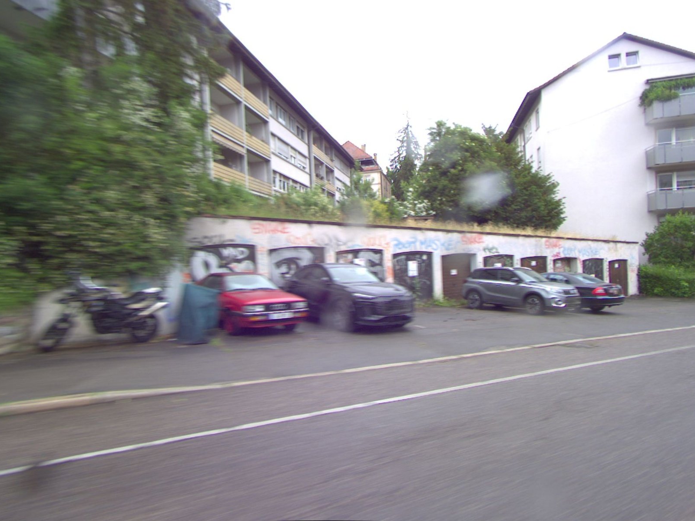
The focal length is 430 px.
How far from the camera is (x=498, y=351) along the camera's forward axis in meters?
8.35

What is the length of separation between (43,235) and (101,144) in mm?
1988

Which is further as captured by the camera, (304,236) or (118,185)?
(304,236)

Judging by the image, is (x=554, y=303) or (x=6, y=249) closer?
(x=6, y=249)

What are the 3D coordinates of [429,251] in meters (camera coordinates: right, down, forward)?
(3.35, -0.35, 17.83)

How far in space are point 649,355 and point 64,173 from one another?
1124 cm

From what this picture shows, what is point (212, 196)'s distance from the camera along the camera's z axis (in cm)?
1624

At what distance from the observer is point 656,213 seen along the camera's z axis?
30158 mm

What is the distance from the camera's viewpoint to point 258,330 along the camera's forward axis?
9.68m

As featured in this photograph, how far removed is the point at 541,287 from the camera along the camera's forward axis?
574 inches

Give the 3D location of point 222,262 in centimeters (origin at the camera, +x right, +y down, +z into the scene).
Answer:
(-389, 6, 1314)

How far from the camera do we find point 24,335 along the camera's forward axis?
7401 millimetres

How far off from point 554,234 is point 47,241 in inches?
858

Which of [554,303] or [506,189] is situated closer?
[554,303]

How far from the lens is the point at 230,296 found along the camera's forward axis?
9429 mm

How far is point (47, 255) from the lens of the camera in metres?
8.01

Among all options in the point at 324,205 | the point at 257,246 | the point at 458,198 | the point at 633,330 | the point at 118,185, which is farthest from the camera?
the point at 458,198

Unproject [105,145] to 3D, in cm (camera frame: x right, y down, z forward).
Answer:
(-478, -218, 826)

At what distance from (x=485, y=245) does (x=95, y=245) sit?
15991 millimetres

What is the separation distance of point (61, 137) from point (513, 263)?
728 inches

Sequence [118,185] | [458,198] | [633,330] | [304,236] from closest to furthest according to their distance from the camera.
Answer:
[118,185] → [633,330] → [304,236] → [458,198]

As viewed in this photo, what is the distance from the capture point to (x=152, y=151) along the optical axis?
28.8 ft

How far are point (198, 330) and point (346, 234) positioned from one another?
26.6 feet
